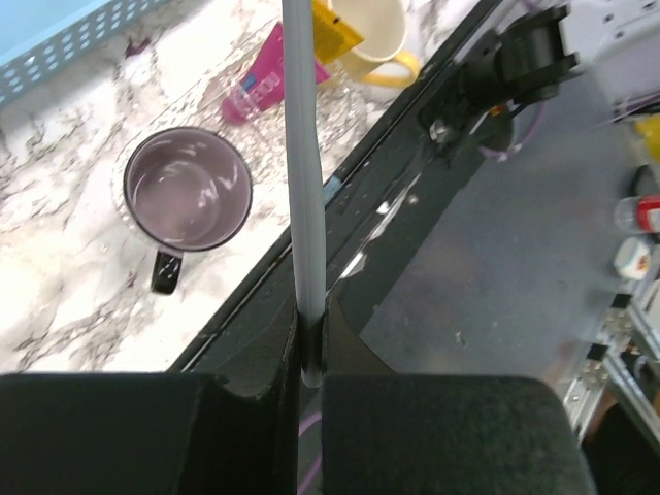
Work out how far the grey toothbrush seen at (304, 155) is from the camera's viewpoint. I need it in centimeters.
About 9.4 centimeters.
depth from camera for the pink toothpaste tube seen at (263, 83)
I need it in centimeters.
About 29.5 centimeters.
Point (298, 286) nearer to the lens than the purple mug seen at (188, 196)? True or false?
True.
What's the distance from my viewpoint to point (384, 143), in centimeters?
About 47.9 centimeters.
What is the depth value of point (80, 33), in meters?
About 0.284 meters.
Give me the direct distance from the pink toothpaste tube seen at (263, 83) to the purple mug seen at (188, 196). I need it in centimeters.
About 12.6 centimeters.
